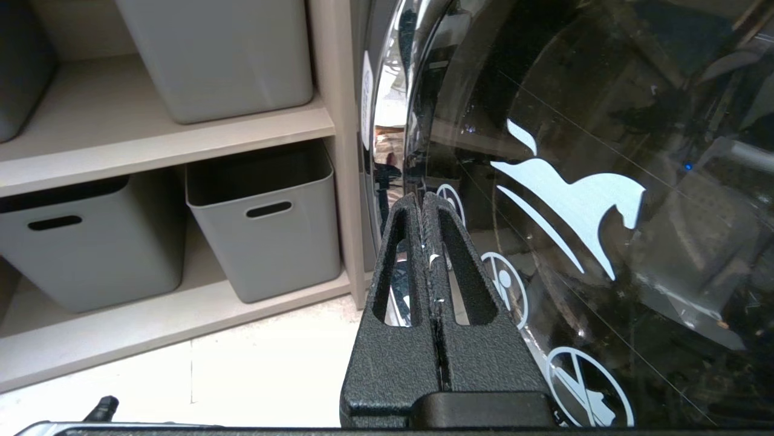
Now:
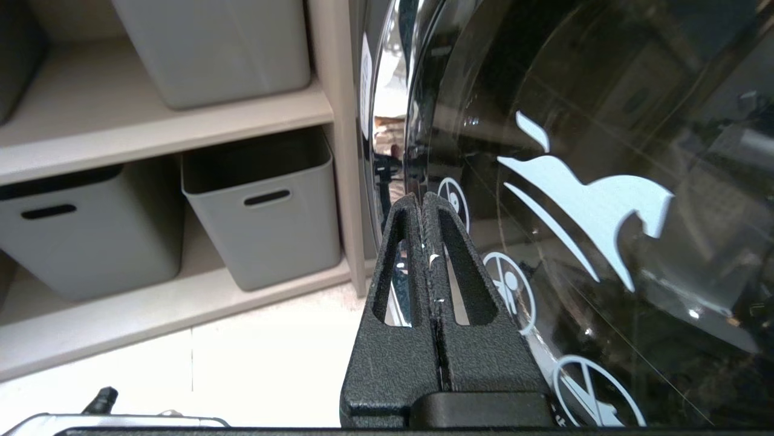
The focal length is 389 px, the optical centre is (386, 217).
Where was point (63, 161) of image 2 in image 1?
[72, 173]
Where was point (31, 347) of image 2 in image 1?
[31, 359]
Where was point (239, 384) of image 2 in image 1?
[238, 396]
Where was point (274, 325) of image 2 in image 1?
[274, 337]
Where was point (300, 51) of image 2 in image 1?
[303, 68]
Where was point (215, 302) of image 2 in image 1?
[216, 314]
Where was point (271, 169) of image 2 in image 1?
[273, 182]
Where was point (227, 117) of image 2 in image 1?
[231, 131]
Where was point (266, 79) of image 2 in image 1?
[270, 95]
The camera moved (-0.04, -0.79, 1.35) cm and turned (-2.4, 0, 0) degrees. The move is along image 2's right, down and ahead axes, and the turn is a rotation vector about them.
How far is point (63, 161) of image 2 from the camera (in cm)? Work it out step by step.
Match in image 1: (72, 173)
Lens distortion: small
With the camera's turn undone = (72, 173) rotated by (2.4, 0, 0) degrees = (70, 156)
Shift in x = 70 - 63 = 7 px, too small to triangulate
Depth ≈ 52.9 cm
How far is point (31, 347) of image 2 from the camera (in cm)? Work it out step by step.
Match in image 1: (31, 359)
Lens distortion: small
With the camera's turn undone = (31, 359) rotated by (2.4, 0, 0) degrees = (36, 341)
Shift in y = 341 - 347 = -6 px, too small to triangulate
Depth ≈ 76.9 cm
